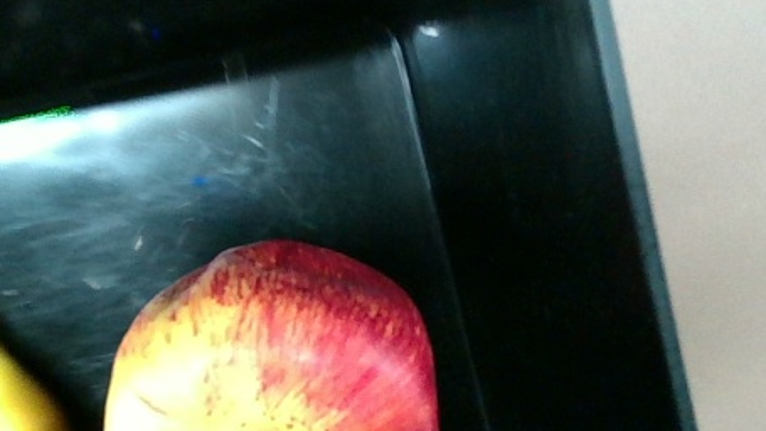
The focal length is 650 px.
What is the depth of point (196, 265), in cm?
20.4
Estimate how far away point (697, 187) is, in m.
0.23
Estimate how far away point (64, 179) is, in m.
0.20
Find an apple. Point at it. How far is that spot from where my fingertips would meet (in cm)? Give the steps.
Where the fingertips would meet: at (287, 429), depth ≈ 16.4 cm
Apple: at (275, 421), depth ≈ 11.2 cm
Ahead = object depth − fingertip depth = 11.2 − 16.4 = -5.2 cm
Right of the fingertips ≈ 0.1 cm
Down from the fingertips ≈ -2.1 cm
Total distance = √(ahead² + right² + down²) = √((-5.2)² + 0.1² + (-2.1)²) = 5.6 cm
